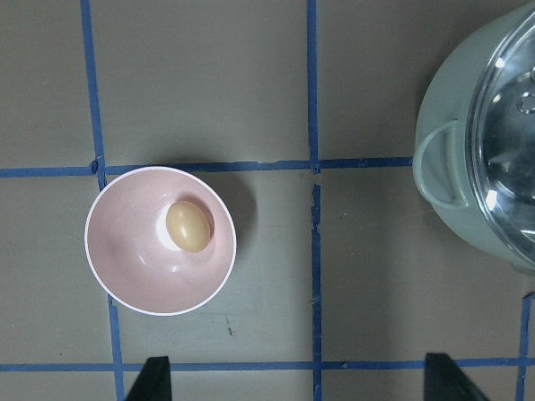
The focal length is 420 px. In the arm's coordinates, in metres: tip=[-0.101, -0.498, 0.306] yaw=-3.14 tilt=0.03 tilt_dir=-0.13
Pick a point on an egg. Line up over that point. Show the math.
Egg: pixel (186, 220)
Where the gripper would land: (282, 237)
Gap right in the picture ≈ -0.102 m
Gap up in the picture ≈ 0.024 m
Picture right, in the arm's axes = (cos(yaw), sin(yaw)) = (cos(-3.14), sin(-3.14)) = (-1.000, -0.002)
Picture up, in the arm's axes = (-sin(yaw), cos(yaw)) = (0.002, -1.000)
Move = gap right * picture right + gap up * picture up = -0.102 * (-1.000, -0.002) + 0.024 * (0.002, -1.000) = (0.102, -0.024) m
Target = tip + move = (-0.101, -0.498) + (0.102, -0.024) = (0.001, -0.522) m
Length of the move = sqrt(0.102^2 + (-0.024)^2) = 0.105 m
Lined up before moving (within 0.02 m)? 0.105 >= 0.02, so no
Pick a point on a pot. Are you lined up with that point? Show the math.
Pot: pixel (479, 159)
Where the gripper would land: (282, 237)
Gap right in the picture ≈ 0.152 m
Gap up in the picture ≈ 0.081 m
Picture right, in the arm's axes = (cos(yaw), sin(yaw)) = (cos(-3.14), sin(-3.14)) = (-1.000, -0.002)
Picture up, in the arm's axes = (-sin(yaw), cos(yaw)) = (0.002, -1.000)
Move = gap right * picture right + gap up * picture up = 0.152 * (-1.000, -0.002) + 0.081 * (0.002, -1.000) = (-0.152, -0.081) m
Target = tip + move = (-0.101, -0.498) + (-0.152, -0.081) = (-0.253, -0.579) m
Length of the move = sqrt((-0.152)^2 + (-0.081)^2) = 0.172 m
Lined up (within 0.02 m)? 0.172 >= 0.02, so no
